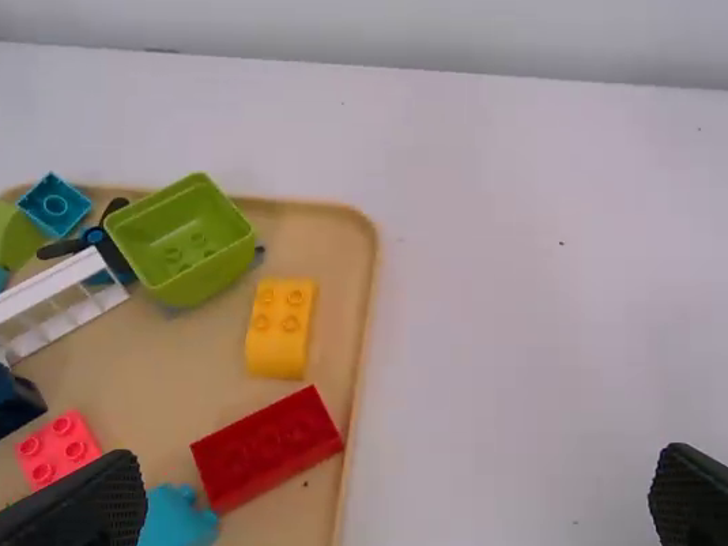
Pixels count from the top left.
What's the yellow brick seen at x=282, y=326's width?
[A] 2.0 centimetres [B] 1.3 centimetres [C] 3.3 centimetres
[C]
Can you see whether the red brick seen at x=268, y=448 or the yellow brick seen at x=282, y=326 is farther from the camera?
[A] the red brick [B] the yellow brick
[B]
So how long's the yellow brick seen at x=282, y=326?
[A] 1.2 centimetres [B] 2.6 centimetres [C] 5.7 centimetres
[C]
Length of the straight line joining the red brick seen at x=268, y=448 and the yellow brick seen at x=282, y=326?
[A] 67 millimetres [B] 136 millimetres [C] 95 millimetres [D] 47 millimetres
[A]
